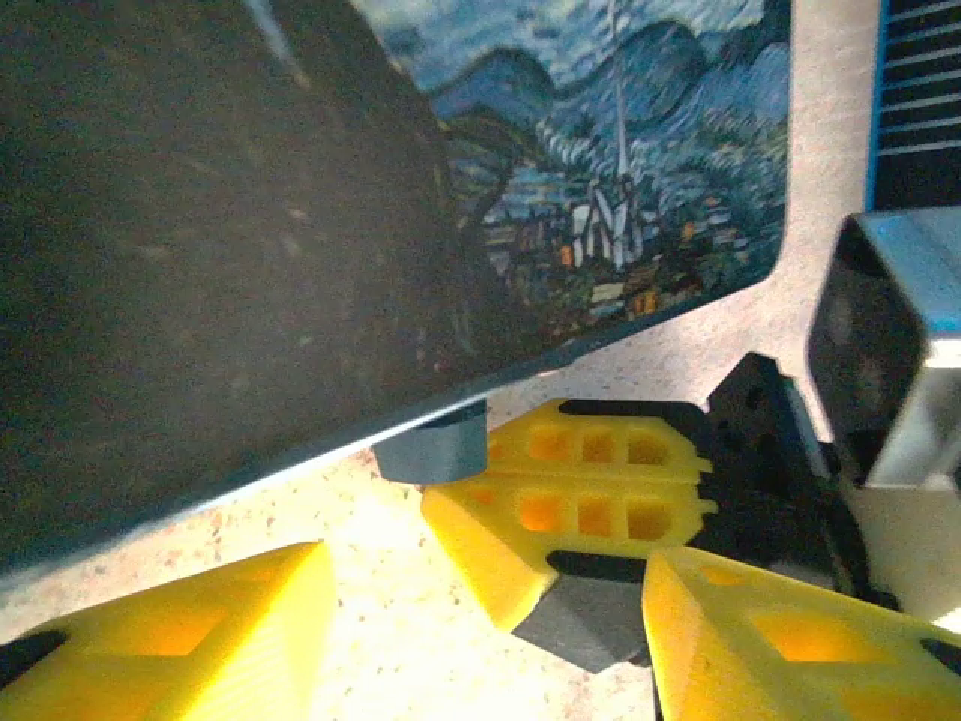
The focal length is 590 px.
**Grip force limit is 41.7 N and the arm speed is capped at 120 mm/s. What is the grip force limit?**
41.7 N

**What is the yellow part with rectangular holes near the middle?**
It is a pair of closed robot gripper fingers.

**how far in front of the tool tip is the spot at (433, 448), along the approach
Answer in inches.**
1.4 inches

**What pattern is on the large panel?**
A swirling painted village and hills

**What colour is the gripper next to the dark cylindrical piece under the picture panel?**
Yellow

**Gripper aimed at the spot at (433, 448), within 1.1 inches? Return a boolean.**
true

